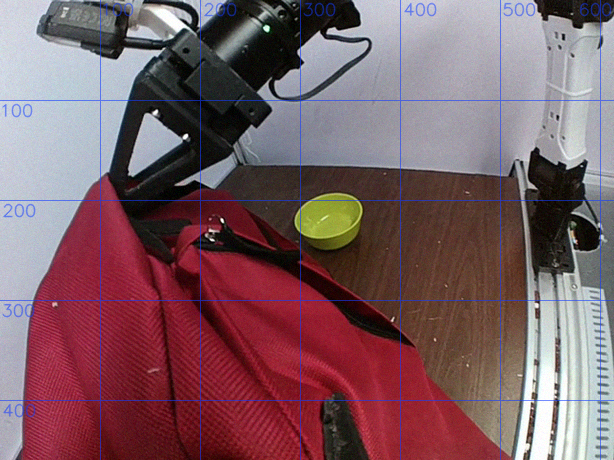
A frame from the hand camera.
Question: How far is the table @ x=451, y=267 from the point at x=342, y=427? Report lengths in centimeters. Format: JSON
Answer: {"result_cm": 43.2}

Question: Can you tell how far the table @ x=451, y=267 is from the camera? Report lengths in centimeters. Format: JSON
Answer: {"result_cm": 45.4}

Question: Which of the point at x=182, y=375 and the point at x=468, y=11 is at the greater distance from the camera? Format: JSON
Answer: {"result": "point at x=468, y=11"}

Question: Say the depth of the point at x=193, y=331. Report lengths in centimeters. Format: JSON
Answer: {"result_cm": 8.6}

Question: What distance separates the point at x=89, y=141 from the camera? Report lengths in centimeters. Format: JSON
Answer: {"result_cm": 50.8}

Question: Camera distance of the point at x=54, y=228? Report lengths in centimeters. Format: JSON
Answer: {"result_cm": 46.3}

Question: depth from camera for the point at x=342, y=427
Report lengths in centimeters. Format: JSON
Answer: {"result_cm": 7.0}

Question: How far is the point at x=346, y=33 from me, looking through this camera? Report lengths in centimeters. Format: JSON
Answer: {"result_cm": 55.9}

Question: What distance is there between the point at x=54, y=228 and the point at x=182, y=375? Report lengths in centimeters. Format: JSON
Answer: {"result_cm": 59.6}

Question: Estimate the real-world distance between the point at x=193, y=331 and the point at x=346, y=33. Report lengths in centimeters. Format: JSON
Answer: {"result_cm": 65.6}

